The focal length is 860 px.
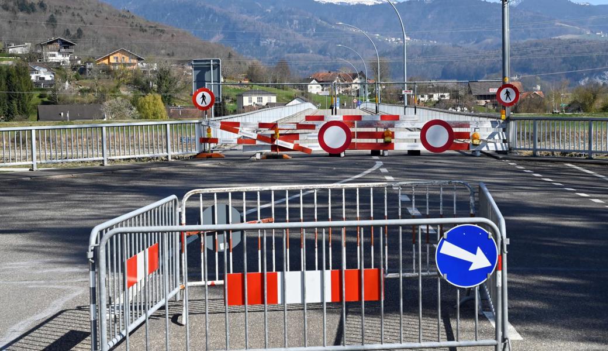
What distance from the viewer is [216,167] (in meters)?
22.2

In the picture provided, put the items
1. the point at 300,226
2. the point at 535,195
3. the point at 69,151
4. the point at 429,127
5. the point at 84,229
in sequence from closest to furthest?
1. the point at 300,226
2. the point at 84,229
3. the point at 535,195
4. the point at 429,127
5. the point at 69,151

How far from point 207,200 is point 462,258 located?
949 cm

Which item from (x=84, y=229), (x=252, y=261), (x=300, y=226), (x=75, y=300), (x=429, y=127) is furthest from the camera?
(x=429, y=127)

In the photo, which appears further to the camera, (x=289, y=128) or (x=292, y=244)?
(x=289, y=128)

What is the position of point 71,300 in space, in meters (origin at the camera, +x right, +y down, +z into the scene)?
(-2.10, 1.13, 7.75)

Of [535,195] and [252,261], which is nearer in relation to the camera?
[252,261]

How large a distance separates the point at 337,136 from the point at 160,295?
16776 millimetres

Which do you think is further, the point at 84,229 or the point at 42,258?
the point at 84,229

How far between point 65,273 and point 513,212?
282 inches

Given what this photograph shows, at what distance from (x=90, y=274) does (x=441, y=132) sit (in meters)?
17.2

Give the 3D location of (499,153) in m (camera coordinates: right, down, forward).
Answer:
(6.00, -0.67, 26.36)

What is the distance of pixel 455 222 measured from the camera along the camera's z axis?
5805 millimetres

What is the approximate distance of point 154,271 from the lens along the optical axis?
22.0 feet

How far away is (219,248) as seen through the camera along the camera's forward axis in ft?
23.5

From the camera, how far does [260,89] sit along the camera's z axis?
129 feet

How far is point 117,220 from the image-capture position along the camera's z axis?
6.09 meters

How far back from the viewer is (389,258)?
9.33 metres

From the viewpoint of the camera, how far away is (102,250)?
221 inches

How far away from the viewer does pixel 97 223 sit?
12336mm

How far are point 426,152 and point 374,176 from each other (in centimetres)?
914

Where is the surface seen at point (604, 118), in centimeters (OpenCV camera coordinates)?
(839, -159, 2394)

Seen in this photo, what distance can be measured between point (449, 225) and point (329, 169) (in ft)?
33.4
